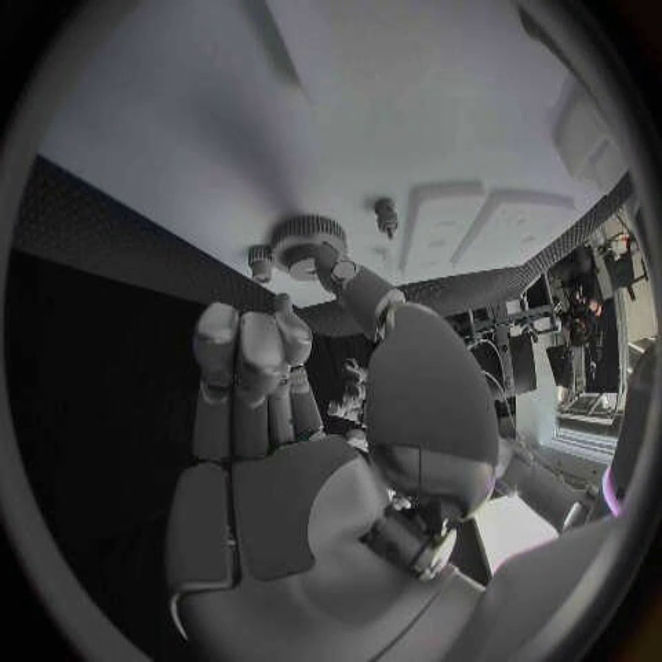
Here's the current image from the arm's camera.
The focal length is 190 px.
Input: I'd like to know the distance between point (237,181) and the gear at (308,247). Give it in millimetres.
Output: 60 mm
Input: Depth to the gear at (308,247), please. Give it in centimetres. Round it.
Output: It's about 13 cm away.
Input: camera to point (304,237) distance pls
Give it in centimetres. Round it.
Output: Roughly 12 cm from the viewpoint.
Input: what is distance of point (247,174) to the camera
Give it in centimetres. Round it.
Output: That's 8 cm.
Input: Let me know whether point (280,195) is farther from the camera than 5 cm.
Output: Yes
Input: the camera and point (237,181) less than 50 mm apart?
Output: No
